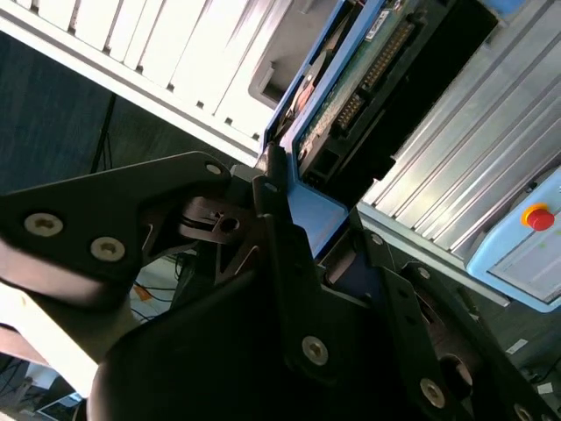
Is the red button at 540,219's width under 1 centimetre? (yes/no)
No.
